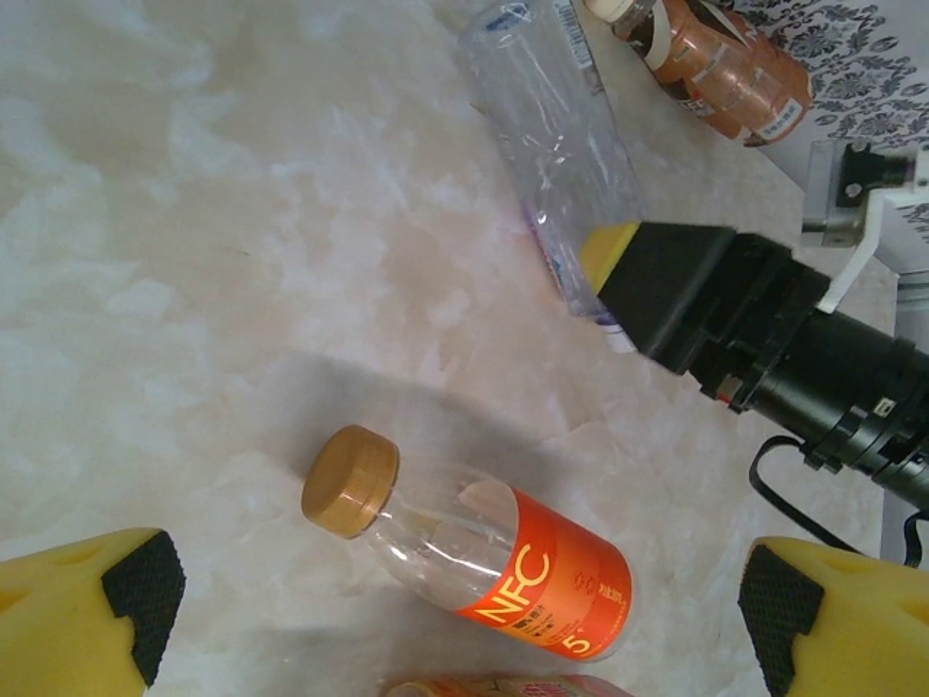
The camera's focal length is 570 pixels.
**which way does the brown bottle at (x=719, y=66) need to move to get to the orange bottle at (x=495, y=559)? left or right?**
left

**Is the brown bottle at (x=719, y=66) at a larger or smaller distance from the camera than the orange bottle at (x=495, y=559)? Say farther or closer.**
farther

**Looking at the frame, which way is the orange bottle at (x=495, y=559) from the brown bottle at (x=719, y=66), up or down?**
down

